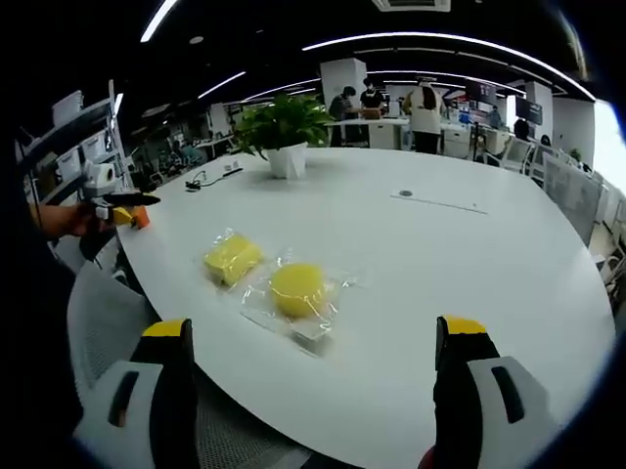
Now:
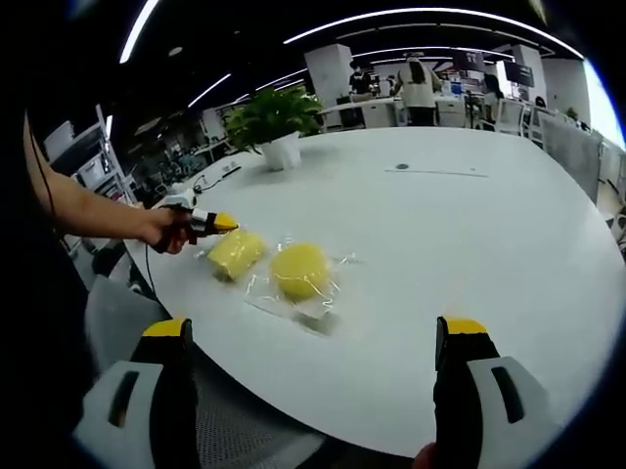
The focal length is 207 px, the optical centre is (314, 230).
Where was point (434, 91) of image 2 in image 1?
[442, 118]
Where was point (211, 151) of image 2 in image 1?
[213, 147]
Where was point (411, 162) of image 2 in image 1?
[415, 190]
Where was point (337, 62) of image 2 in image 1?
[352, 76]
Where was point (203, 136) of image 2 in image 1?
[208, 130]
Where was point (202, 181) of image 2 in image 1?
[202, 176]
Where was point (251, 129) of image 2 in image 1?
[260, 133]
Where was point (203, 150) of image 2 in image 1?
[206, 144]
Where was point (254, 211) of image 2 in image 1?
[254, 218]
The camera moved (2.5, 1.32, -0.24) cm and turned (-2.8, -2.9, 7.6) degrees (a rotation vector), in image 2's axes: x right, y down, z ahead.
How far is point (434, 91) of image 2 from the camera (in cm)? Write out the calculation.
In image 1: (442, 118)
Lens distortion: too large to triangulate
Depth by eye ≈ 182.9 cm
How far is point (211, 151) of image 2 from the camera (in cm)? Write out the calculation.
In image 1: (213, 147)
Lens distortion: too large to triangulate
Depth by eye ≈ 492.2 cm
